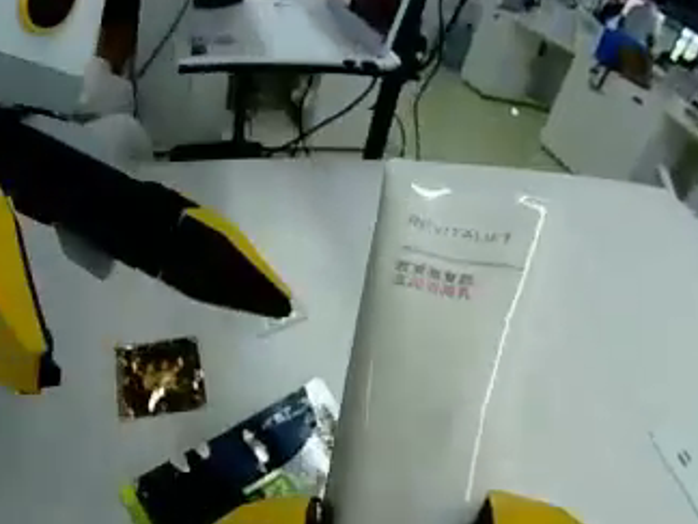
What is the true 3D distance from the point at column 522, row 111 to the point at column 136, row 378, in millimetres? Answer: Approximately 3604 millimetres.
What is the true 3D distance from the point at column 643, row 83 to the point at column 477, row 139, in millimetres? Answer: Approximately 1105 millimetres.
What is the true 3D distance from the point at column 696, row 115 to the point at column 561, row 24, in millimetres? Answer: Approximately 1170 millimetres.
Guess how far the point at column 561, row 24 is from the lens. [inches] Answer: Somewhere near 102.7 inches.
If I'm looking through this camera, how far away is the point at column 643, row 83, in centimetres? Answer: 210.5 centimetres or so.
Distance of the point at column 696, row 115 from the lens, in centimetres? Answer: The camera is 193.2 centimetres from the point at column 696, row 115.
